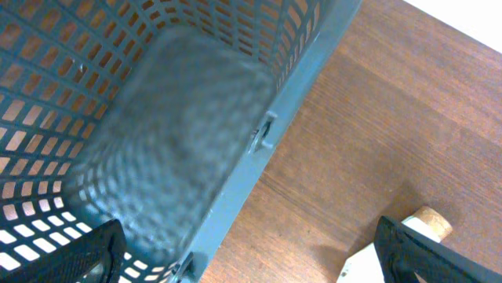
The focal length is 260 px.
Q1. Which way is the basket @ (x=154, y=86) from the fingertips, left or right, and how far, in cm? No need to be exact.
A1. 16 cm left.

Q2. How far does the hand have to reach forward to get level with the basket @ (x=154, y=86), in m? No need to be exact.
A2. Roughly 0.35 m.

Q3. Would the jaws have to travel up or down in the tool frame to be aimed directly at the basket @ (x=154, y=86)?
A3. Down.

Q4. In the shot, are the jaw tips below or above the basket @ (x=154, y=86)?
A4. Below.

